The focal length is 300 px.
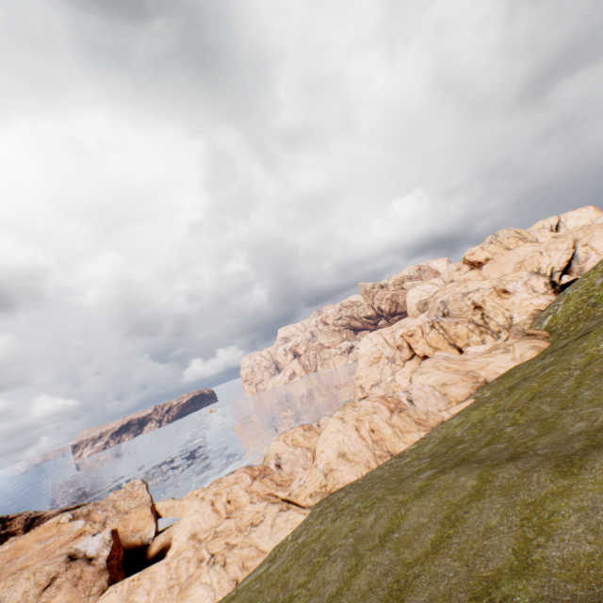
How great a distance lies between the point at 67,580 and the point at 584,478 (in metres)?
42.3

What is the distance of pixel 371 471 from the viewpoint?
25125 millimetres

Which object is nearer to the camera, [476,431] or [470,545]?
[470,545]

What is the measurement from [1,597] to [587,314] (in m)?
71.9

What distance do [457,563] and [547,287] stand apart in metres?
64.5

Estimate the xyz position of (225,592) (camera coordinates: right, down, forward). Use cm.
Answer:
(-455, 1743, 1808)

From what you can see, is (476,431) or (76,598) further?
(76,598)

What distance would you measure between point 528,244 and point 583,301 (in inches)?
1195

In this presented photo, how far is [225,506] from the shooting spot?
28500 millimetres

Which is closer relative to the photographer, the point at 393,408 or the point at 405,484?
the point at 405,484

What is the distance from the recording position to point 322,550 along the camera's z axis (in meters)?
15.1

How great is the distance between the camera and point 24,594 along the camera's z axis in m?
29.0

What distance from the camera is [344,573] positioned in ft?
39.2

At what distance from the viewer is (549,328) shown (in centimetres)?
4341

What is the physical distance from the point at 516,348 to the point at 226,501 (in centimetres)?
3819

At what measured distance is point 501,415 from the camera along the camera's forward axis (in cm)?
2142

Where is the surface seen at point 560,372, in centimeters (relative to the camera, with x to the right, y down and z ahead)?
(1832, 504, 2136)

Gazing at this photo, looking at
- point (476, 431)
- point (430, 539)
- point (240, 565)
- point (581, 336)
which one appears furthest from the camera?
point (581, 336)

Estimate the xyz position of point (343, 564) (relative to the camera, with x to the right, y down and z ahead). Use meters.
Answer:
(1.75, 10.97, 12.56)

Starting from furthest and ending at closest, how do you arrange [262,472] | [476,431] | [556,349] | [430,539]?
[262,472] > [556,349] > [476,431] > [430,539]

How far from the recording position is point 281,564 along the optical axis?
16859mm

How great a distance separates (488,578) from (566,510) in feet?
9.54

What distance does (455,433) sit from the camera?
2369 cm
